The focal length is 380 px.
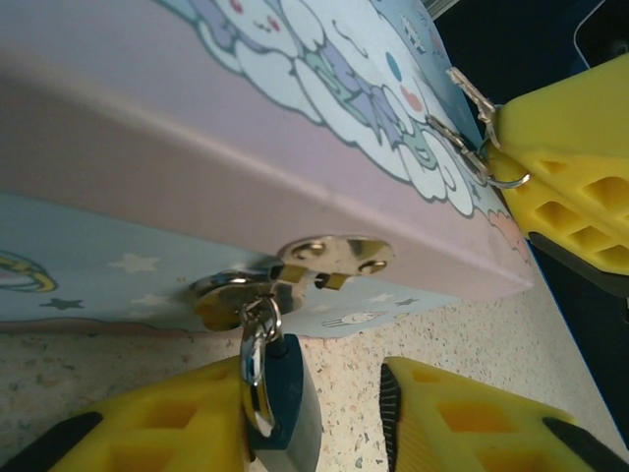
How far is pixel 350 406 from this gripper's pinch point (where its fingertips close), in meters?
0.057

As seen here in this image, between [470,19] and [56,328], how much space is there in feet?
2.388

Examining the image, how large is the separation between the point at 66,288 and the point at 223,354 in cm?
5.8

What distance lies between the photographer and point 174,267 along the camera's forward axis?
0.060 m

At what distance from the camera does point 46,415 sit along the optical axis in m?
0.076

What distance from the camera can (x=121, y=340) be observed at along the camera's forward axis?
0.092 metres

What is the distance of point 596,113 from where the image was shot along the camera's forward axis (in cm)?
9.0

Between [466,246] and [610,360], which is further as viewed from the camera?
[610,360]

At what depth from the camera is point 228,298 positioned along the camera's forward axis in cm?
7.2

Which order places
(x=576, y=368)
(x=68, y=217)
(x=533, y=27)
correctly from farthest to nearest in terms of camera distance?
1. (x=533, y=27)
2. (x=576, y=368)
3. (x=68, y=217)

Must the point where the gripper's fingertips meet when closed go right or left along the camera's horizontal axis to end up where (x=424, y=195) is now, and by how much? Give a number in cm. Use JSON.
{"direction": "right", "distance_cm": 1.8}

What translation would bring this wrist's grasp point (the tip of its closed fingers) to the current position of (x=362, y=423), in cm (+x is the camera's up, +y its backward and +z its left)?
(-3.6, -4.9, -1.7)

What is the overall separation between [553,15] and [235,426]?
2.298 ft

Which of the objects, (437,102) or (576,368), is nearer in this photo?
(437,102)

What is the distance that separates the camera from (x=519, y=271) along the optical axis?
0.100 meters

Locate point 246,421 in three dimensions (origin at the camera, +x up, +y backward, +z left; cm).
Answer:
(-3.9, -8.0, 1.4)

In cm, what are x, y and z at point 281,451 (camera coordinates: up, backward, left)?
(-4.3, -7.6, 0.7)

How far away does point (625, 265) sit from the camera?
4.42 inches

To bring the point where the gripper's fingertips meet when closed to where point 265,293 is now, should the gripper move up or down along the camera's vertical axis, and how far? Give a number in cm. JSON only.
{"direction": "up", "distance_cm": 2.3}

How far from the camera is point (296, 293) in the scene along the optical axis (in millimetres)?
78

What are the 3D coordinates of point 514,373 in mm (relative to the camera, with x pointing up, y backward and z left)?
(-103, -284, -150)

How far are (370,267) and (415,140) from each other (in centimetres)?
2.8

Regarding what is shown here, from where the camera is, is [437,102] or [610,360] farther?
[610,360]

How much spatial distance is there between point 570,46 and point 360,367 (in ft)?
2.016

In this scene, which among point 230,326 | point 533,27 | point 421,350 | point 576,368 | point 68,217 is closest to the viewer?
point 68,217

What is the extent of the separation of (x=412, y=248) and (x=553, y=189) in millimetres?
63

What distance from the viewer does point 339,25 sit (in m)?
0.069
